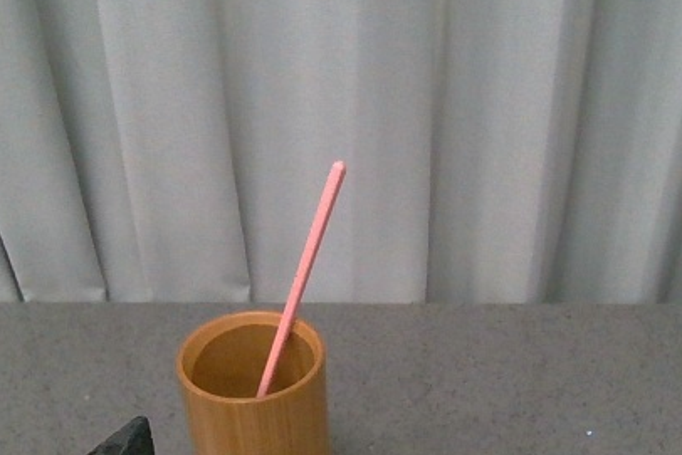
Compute the lateral displacement of the holder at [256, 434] from the center of the fingertips. I need it in metres. -> 0.062 m to the left
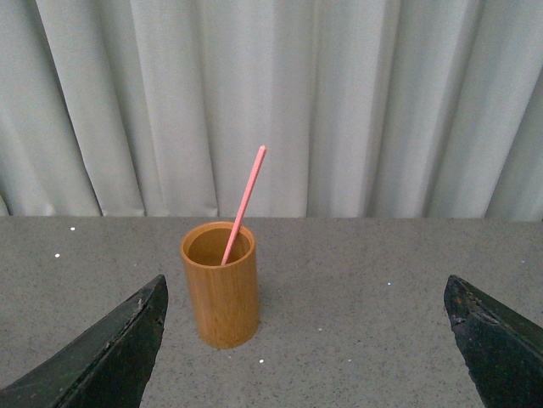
Compute the lateral displacement of the holder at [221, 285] from the center of the fingertips. I need it in metres. -> 0.061 m to the left
